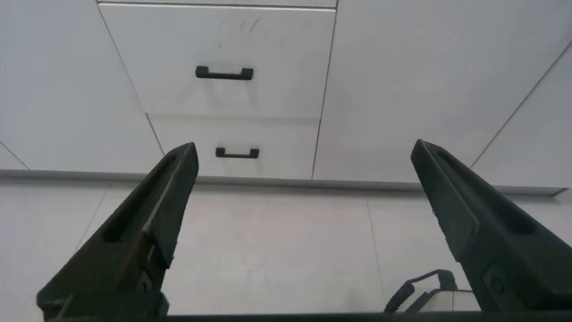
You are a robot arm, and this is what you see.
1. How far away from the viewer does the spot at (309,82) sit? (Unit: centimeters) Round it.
The spot at (309,82) appears at a camera distance of 55 centimeters.
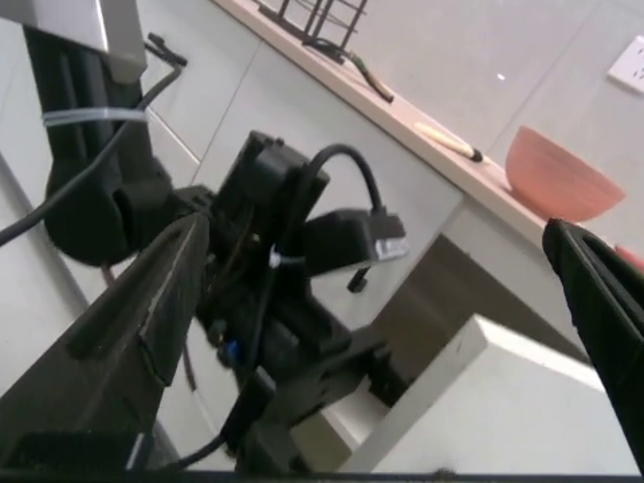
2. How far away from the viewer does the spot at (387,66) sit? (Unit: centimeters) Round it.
The spot at (387,66) appears at a camera distance of 116 centimeters.
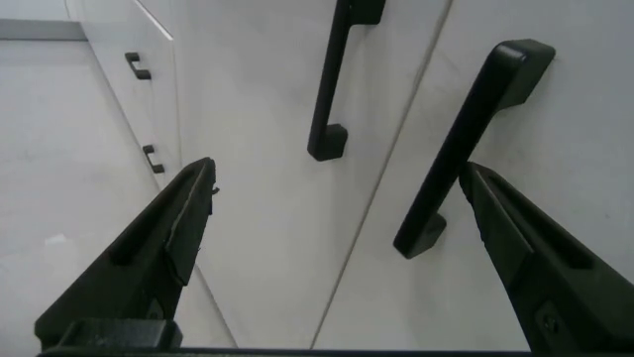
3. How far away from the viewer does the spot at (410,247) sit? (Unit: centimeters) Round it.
The spot at (410,247) appears at a camera distance of 15 centimeters.
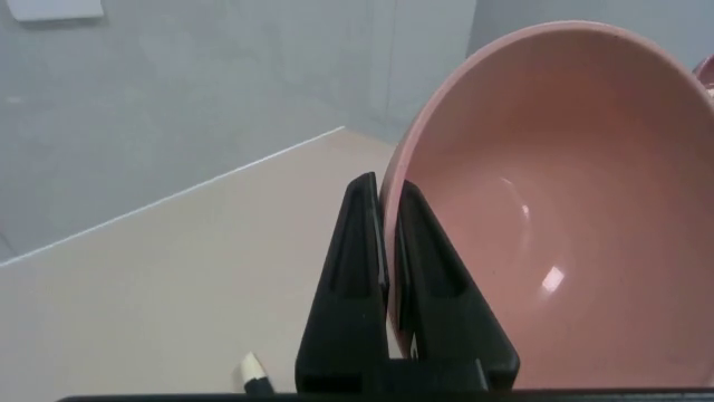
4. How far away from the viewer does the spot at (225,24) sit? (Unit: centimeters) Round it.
The spot at (225,24) appears at a camera distance of 53 centimeters.
